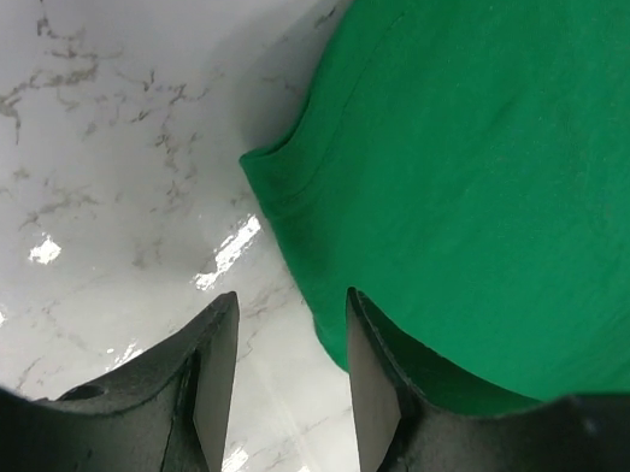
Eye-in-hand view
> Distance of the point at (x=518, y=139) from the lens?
About 18.2 centimetres.
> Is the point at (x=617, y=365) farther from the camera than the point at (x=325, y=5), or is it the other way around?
the point at (x=617, y=365)
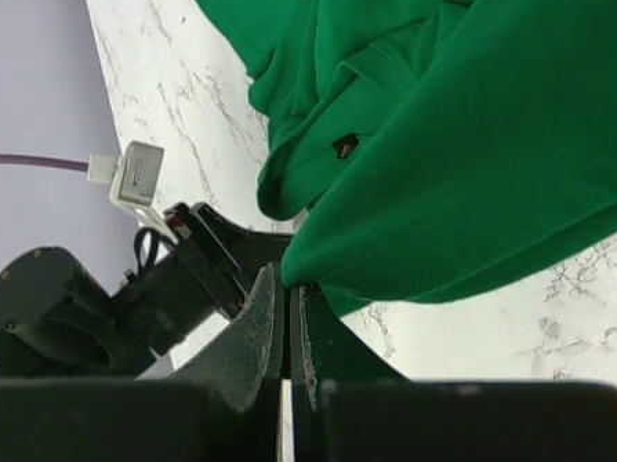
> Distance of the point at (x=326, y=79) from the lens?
About 35.0 centimetres.
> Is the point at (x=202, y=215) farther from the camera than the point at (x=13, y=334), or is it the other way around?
the point at (x=202, y=215)
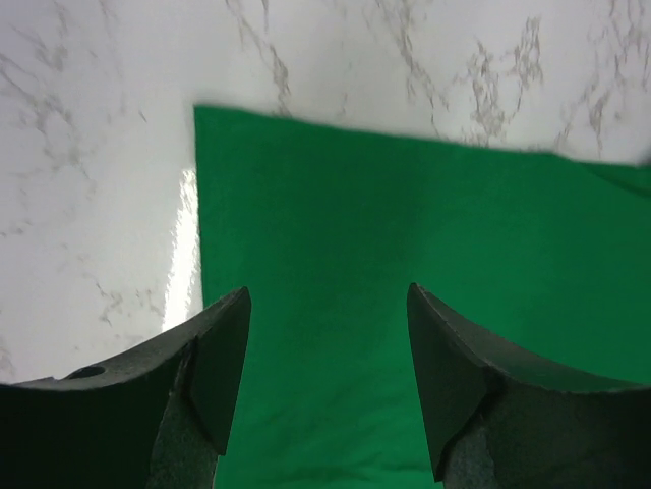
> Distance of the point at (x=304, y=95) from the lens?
About 28.3 centimetres.
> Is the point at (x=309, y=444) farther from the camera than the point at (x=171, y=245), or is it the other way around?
the point at (x=309, y=444)
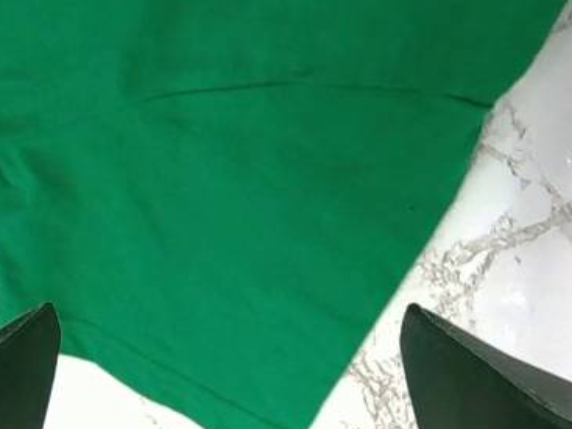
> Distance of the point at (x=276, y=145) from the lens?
About 20.7 centimetres.
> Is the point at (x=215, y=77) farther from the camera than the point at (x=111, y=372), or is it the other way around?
the point at (x=111, y=372)
